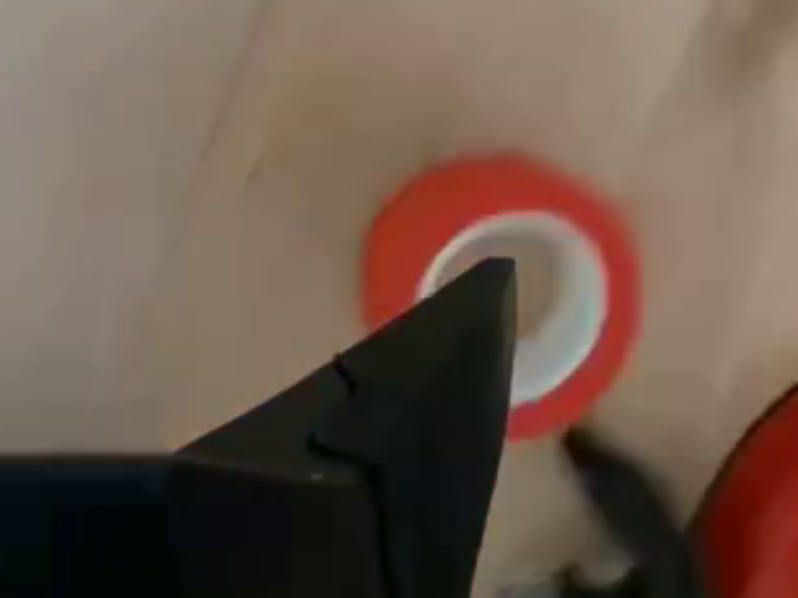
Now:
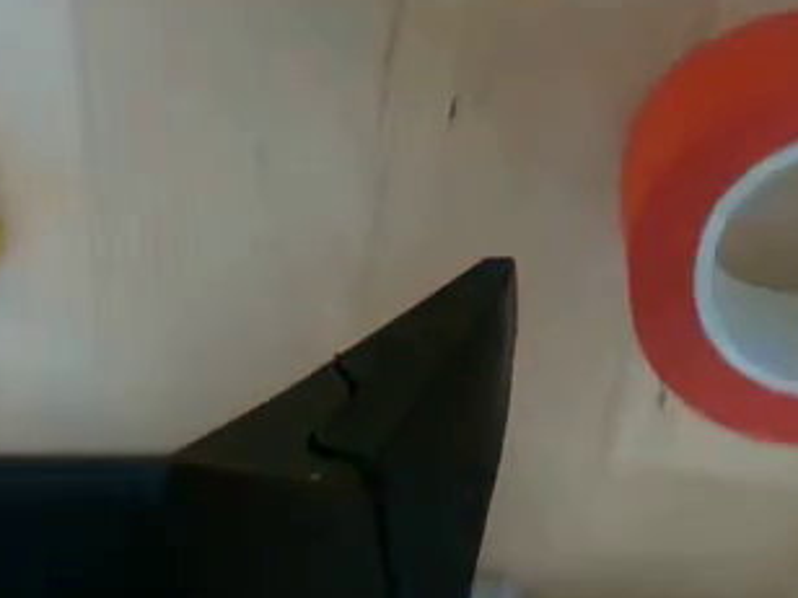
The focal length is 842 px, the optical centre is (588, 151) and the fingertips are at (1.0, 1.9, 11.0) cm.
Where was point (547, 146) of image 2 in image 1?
[315, 210]
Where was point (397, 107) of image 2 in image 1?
[213, 163]
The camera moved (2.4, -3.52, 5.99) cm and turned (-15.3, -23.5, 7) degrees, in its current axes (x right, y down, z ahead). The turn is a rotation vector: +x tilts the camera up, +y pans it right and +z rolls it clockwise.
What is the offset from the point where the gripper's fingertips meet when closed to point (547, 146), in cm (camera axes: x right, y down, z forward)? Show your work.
Same point in image 1: (315, 210)
Lens distortion: small
Without the rotation = (315, 210) rotated by (15.3, 23.5, -7) degrees = (665, -6)
Parallax in y = -6 - 146 = -152 px
Pixels from centre = -6 - 151 = -157 px
Depth = (focal length * move down - pixels from centre * move ahead) / parallax = (842 * (-3.52) - (-157) * 5.99) / (-152) = (-2963.84 - (-940.43)) / (-152) = -2023.41 / (-152) = 13.3 cm
Right of the camera = (x - centre x) * depth / focal length = (547 - 588) * 13.3 / 842 = -0.6 cm
Down from the camera = (y - centre y) * depth / focal length = (146 - 151) * 13.3 / 842 = -0.1 cm
Offset = (right, down, depth) - fingertips = (-0.6, -0.1, 13.3) - (1.0, 1.9, 11.0) = (-1.6, -2.0, 2.3) cm
Would the fingertips close on that exact spot? no
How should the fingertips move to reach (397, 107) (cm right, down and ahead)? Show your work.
Same point in image 1: (213, 163)
Lens distortion: small
Without the rotation = (213, 163) rotated by (15.3, 23.5, -7) degrees = (568, -37)
Parallax in x = 568 - 397 = 171 px
Pixels from centre = 568 - 588 = -20 px
Depth = (focal length * move right - pixels from centre * move ahead) / parallax = (842 * 2.4 - (-20) * 5.99) / 171 = (2020.8 - (-119.8)) / 171 = 2140.6 / 171 = 12.5 cm
Right of the camera = (x - centre x) * depth / focal length = (397 - 588) * 12.5 / 842 = -2.8 cm
Down from the camera = (y - centre y) * depth / focal length = (107 - 151) * 12.5 / 842 = -0.7 cm
Offset = (right, down, depth) - fingertips = (-2.8, -0.7, 12.5) - (1.0, 1.9, 11.0) = (-3.8, -2.6, 1.5) cm
Would the fingertips close on that exact spot? no
